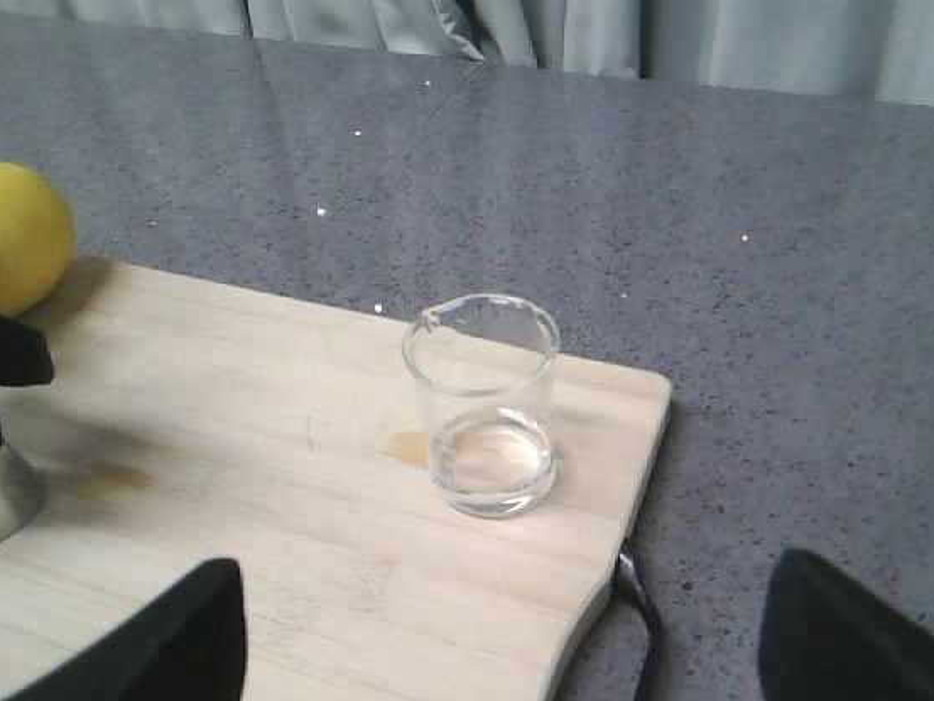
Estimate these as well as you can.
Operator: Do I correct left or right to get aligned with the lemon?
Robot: left
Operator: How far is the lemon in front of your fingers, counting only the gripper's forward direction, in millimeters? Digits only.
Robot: 250
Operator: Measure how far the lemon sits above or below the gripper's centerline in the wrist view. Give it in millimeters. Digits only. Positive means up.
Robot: 17
